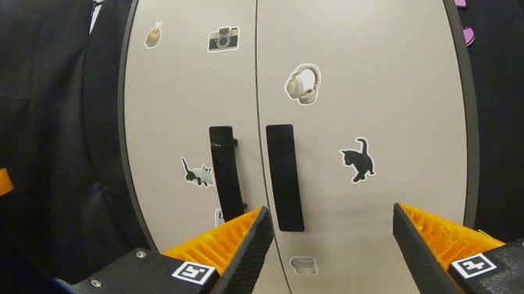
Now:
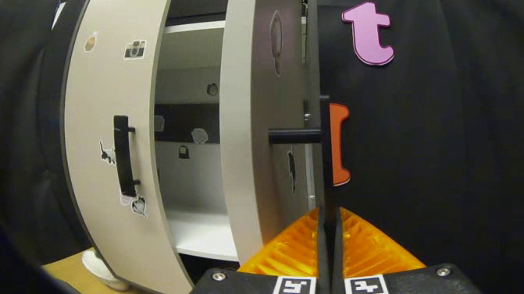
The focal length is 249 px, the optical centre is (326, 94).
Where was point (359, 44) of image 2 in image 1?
hidden
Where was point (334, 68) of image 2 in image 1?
hidden
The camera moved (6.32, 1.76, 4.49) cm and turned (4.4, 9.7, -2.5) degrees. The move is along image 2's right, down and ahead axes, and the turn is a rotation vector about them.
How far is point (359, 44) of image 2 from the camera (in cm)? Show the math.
Same point in image 1: hidden, so can't triangulate
Depth by eye ≈ 75.2 cm
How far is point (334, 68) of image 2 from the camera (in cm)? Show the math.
Same point in image 1: hidden, so can't triangulate
Depth by eye ≈ 71.8 cm
